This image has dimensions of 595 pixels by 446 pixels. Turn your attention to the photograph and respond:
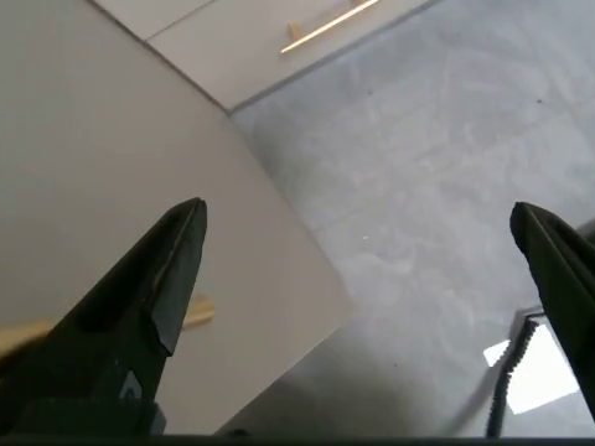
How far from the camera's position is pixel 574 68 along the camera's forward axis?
0.639 m

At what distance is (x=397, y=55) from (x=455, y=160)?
222mm

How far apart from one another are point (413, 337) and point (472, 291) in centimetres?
12.2

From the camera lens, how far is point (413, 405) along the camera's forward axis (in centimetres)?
64.2

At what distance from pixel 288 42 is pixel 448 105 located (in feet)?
0.988

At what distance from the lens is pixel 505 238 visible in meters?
0.640

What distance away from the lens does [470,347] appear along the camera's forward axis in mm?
625

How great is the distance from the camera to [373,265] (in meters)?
0.680

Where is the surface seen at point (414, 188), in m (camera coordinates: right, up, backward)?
(0.201, 0.058, -0.681)

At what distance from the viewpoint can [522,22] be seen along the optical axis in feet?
2.192

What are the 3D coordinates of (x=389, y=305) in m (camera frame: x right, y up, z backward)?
(0.154, -0.137, -0.665)

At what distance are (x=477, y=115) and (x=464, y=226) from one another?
19.6 cm

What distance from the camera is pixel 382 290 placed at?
0.672 metres

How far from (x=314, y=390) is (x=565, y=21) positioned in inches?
30.05

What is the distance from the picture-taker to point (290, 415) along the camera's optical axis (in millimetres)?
700

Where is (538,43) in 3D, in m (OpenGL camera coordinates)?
(0.413, 0.308, -0.658)

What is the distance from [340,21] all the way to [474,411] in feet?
2.052

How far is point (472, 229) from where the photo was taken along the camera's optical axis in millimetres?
644
